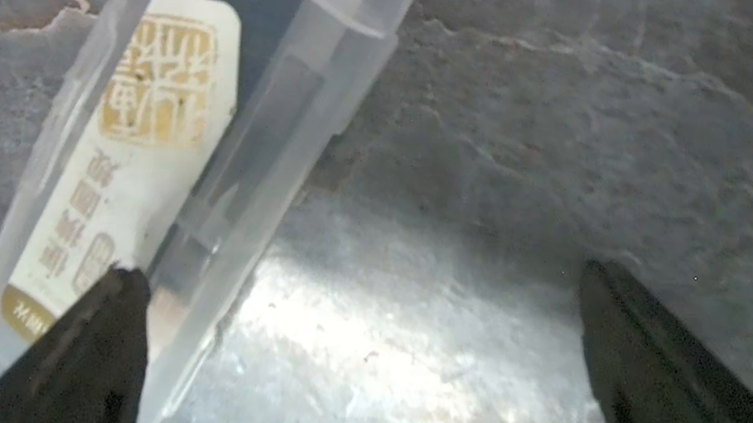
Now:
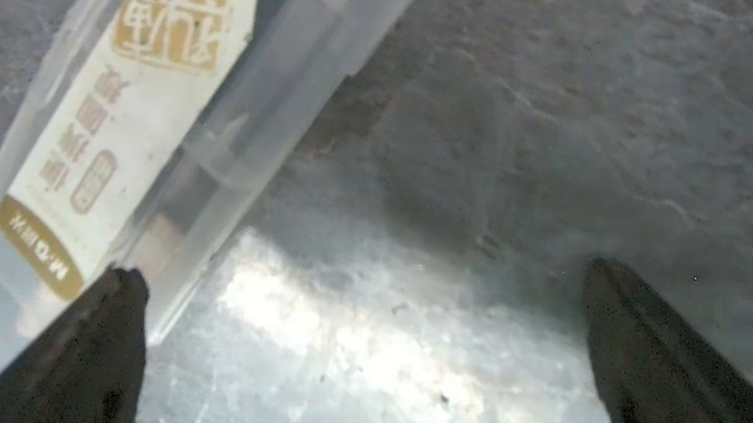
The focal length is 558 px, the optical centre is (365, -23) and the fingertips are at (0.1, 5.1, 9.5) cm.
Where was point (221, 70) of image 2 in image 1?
[208, 145]
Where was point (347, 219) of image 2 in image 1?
[319, 271]
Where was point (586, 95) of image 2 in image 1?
[546, 150]
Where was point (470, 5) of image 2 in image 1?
[434, 63]
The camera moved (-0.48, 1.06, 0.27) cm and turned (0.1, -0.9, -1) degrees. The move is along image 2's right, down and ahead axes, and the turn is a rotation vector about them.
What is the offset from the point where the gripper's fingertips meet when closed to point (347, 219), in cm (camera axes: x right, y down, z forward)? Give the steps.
In image 1: (319, 271)
Lens distortion: small, but non-square pixels can throw off triangulation
Depth ≈ 10.7 cm
Right of the camera ≈ -0.4 cm
Down from the camera ≈ 4.3 cm
From the fingertips = (right, down, depth) − fingertips = (-0.4, 4.3, 10.7) − (0.1, 5.1, 9.5) = (-0.5, -0.8, 1.2) cm
Between the fingers? maybe
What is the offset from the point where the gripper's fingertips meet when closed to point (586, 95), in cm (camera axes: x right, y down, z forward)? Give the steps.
In image 1: (546, 150)
Lens distortion: small
Corrected for the turn = (546, 150) rotated by (-0.1, 0.9, 1) degrees = (553, 155)
Shift in y = 155 − 95 = 60 px
Pixels from centre = 155 − (-23) = 178 px
Depth = (focal length × move down − pixels from centre × move ahead) / shift = (558 × 1.06 − 178 × 0.27) / 60 = (591.48 − 48.06) / 60 = 543.42 / 60 = 9.1 cm
Right of the camera = (x − centre x) × depth / focal length = (586 − 365) × 9.1 / 558 = 3.6 cm
Down from the camera = (y − centre y) × depth / focal length = (95 − (-23)) × 9.1 / 558 = 1.9 cm
From the fingertips = (right, down, depth) − fingertips = (3.6, 1.9, 9.1) − (0.1, 5.1, 9.5) = (3.5, -3.2, -0.4) cm
Between the fingers? no
